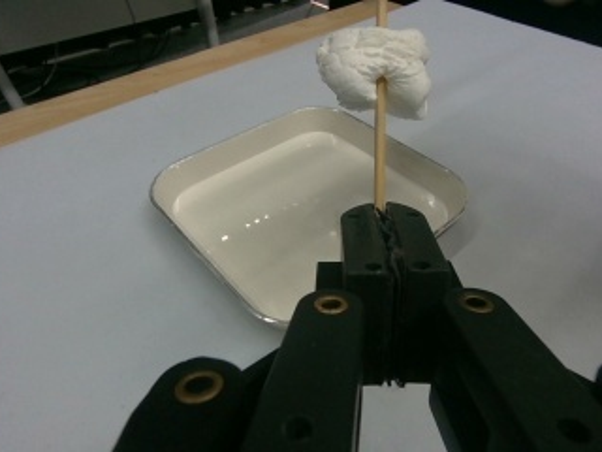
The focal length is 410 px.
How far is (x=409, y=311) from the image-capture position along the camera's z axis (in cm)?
7.6

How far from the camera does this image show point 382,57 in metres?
0.155

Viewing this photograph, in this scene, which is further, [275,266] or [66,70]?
[66,70]

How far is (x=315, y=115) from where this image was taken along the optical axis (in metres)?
0.312

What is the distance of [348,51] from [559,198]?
0.186 meters

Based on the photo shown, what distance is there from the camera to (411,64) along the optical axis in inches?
6.10

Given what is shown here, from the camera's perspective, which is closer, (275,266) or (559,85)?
(275,266)

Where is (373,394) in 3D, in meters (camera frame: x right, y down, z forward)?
(0.032, 0.073, 0.175)

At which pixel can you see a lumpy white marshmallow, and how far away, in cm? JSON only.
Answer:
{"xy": [375, 66], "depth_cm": 15.5}

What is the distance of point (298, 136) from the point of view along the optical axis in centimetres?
31.3

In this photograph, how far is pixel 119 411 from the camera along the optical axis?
179 mm

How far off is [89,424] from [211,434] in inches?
6.21

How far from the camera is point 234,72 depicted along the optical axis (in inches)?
15.74

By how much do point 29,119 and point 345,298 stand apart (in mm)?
423

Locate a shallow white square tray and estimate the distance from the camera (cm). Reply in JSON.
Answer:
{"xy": [224, 185], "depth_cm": 27.8}

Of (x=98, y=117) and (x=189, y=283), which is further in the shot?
(x=98, y=117)

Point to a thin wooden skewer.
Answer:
[379,142]

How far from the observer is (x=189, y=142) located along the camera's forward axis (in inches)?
12.63

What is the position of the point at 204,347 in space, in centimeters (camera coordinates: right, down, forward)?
(-4.5, 5.7, 19.8)

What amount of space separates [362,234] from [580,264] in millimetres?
190
